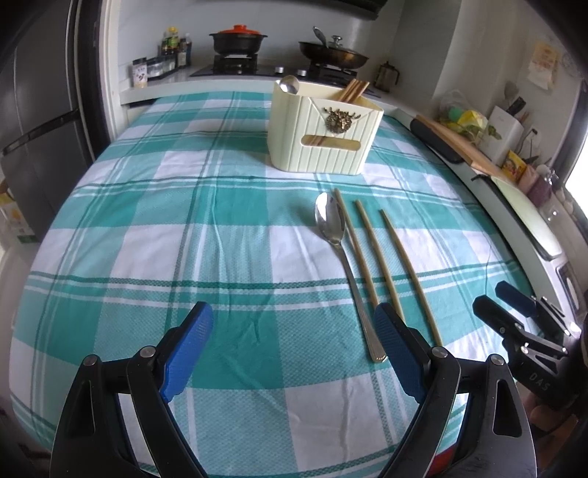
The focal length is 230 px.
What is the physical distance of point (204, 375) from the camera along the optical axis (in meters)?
0.148

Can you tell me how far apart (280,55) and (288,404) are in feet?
4.527

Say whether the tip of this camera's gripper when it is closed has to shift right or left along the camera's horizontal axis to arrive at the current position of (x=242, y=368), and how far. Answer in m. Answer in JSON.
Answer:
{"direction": "left", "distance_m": 0.039}

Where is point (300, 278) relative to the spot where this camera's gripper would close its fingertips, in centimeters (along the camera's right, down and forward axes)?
(0.8, 0.0, 9.3)

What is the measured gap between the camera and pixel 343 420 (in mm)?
138

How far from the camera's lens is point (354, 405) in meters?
0.147

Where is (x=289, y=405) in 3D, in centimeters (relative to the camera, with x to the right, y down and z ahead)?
(-0.2, 12.5, 14.4)

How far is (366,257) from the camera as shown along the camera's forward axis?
25.5cm

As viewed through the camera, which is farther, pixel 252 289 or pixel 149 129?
pixel 149 129

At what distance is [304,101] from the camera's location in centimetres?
25.4

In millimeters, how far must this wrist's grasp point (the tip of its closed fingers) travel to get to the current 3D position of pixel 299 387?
83

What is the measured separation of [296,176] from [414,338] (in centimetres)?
29.9

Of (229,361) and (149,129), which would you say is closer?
(229,361)

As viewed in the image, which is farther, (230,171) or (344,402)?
(230,171)

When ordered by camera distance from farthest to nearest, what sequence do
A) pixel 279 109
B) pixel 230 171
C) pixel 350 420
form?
pixel 230 171 > pixel 279 109 > pixel 350 420

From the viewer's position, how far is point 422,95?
2.557 feet

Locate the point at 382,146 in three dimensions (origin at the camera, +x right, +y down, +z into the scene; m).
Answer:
(0.221, -0.239, 0.493)

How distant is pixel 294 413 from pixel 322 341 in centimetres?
6.8

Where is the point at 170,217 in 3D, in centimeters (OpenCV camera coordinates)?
(-14.8, -3.2, 24.6)

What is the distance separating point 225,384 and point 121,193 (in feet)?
0.960

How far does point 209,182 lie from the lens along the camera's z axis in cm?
29.7

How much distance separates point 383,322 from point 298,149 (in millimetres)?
277

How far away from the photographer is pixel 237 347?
169mm

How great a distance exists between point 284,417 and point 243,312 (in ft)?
0.321

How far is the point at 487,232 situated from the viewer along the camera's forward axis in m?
0.357

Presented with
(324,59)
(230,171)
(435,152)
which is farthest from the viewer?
(324,59)

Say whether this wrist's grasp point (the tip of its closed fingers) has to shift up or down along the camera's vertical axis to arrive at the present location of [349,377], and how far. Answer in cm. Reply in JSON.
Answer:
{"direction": "down", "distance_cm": 7.8}
